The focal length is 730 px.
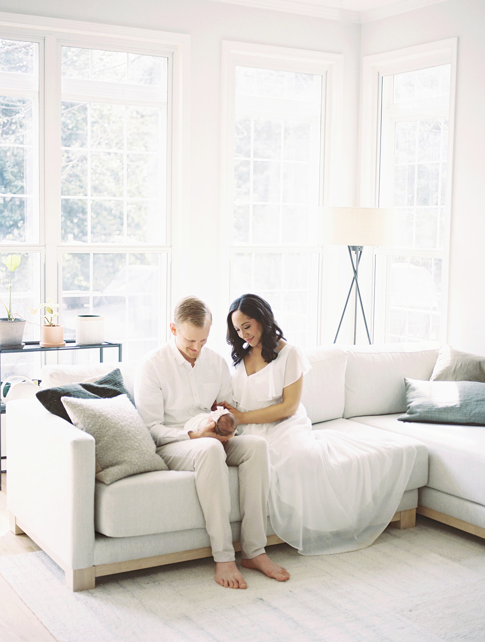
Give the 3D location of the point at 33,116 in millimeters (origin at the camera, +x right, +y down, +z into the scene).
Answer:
(-1315, -1288, 4570)

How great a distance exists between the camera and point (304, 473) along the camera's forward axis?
3.20 metres

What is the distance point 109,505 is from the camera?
110 inches

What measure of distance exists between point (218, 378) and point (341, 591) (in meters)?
1.08

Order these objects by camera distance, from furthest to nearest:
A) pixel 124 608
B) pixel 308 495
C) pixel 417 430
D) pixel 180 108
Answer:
pixel 180 108 > pixel 417 430 > pixel 308 495 > pixel 124 608

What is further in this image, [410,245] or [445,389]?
[410,245]

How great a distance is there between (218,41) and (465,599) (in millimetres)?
3869

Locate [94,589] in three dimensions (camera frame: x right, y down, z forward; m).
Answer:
(-0.58, 1.06, 2.86)

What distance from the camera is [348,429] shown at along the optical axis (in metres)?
3.88

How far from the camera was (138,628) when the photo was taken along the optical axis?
2562mm

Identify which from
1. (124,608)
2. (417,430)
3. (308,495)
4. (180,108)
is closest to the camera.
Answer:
(124,608)

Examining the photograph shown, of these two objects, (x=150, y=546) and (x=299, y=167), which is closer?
(x=150, y=546)

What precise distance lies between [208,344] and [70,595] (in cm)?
258

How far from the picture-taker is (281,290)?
555 cm

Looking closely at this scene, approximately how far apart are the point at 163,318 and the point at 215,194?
3.12 feet

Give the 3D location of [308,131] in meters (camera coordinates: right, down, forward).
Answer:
(0.50, -1.45, 5.56)

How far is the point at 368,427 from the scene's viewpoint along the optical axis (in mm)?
3926

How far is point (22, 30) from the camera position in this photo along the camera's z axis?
14.6 ft

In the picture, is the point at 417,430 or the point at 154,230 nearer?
the point at 417,430

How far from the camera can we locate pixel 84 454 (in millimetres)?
2764

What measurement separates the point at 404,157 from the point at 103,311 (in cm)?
247

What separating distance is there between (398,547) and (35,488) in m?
1.65

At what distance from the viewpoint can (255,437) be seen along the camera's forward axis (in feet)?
10.3
